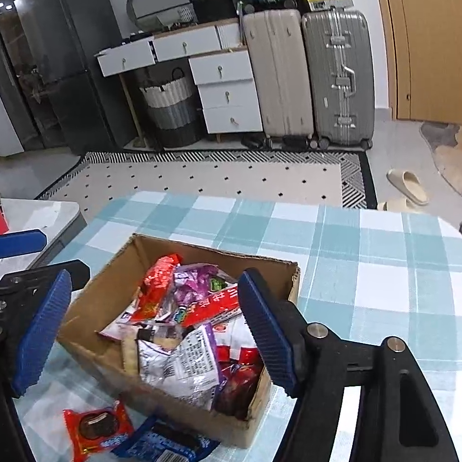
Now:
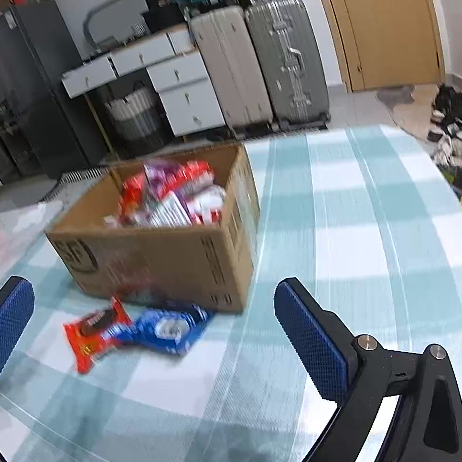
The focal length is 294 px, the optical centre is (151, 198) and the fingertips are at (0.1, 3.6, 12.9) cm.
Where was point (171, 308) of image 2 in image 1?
[174, 436]
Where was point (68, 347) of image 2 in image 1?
[66, 432]
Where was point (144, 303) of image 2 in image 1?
[148, 411]
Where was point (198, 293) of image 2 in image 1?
[204, 431]
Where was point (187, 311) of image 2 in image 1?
[189, 445]
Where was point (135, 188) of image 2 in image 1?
[159, 287]
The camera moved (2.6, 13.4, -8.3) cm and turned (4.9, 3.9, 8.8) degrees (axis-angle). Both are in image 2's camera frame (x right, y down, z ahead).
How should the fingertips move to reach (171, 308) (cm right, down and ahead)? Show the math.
Match in image 1: (174, 436)
Lens distortion: too large to triangulate
Estimated depth ≈ 30.5 cm
Right of the camera ≈ 2.2 cm
Down from the camera ≈ 12.0 cm
From the fingertips = (right, down, depth) - fingertips = (2.2, 12.0, 30.5) - (0.1, 3.6, 12.9) = (2.1, 8.4, 17.6) cm
Between the fingers? no
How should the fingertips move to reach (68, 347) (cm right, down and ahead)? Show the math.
Match in image 1: (66, 432)
Lens distortion: too large to triangulate
Estimated depth ≈ 31.4 cm
Right of the camera ≈ -10.1 cm
Down from the camera ≈ 18.0 cm
From the fingertips = (right, down, depth) - fingertips = (-10.1, 18.0, 31.4) - (0.1, 3.6, 12.9) = (-10.2, 14.4, 18.5) cm
Between the fingers? no
